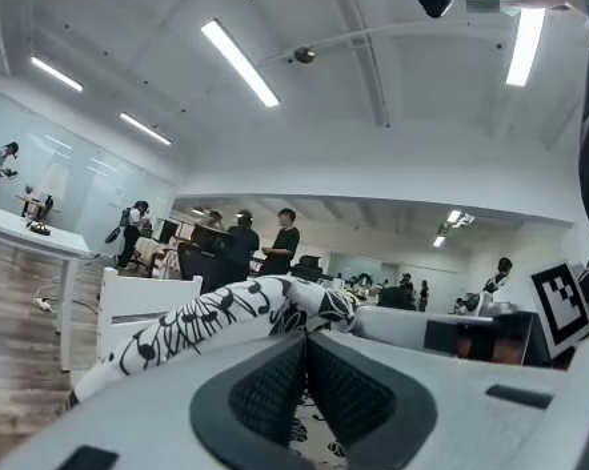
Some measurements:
what is distance between the surface at (393, 160) and the surface at (205, 143)
(Unit: m) Digits only.
4.84
the camera and the surface at (417, 181) less than 5 metres apart?
yes
Depth of the surface at (475, 180) from the viewer? (Unit: m) Digits only.
2.01
Work out how far the surface at (364, 119) is from the camera's viewpoint. (Unit: m) Digits only.
2.96
